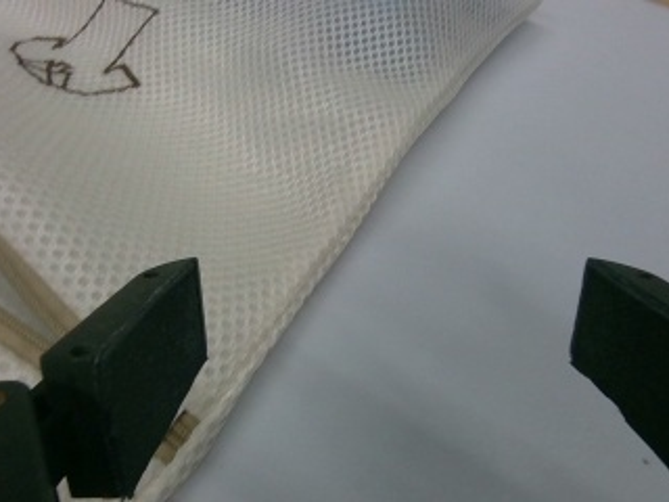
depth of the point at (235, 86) 200 millimeters
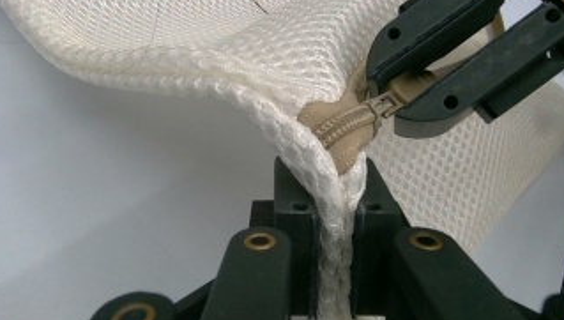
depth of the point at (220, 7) 194 millimeters
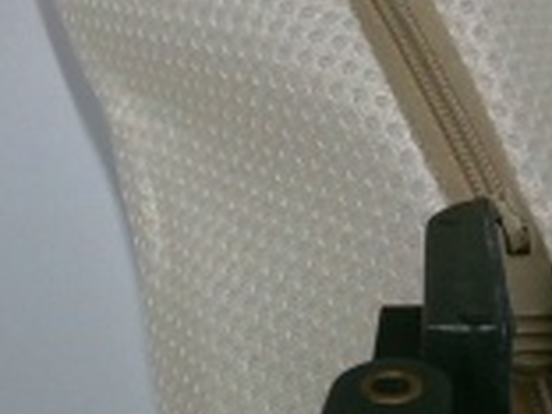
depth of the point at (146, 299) 173 millimeters
